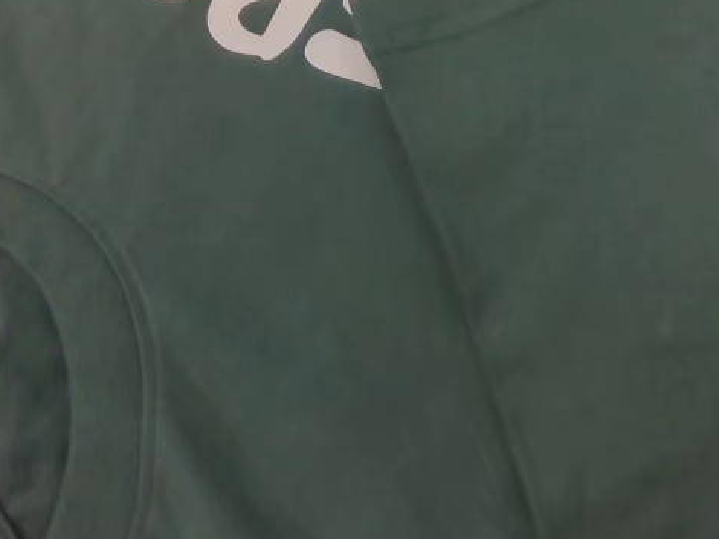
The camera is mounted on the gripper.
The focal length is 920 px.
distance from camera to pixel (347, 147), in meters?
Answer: Close to 0.270 m.
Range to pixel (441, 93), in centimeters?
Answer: Pixel (441, 93) sits about 26.9 cm away.
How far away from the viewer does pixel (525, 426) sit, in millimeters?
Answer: 232 mm, roughly.
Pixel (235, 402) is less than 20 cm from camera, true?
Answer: No.
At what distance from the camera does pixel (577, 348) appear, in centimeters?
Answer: Roughly 23.6 cm.
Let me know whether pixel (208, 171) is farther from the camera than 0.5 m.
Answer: No.
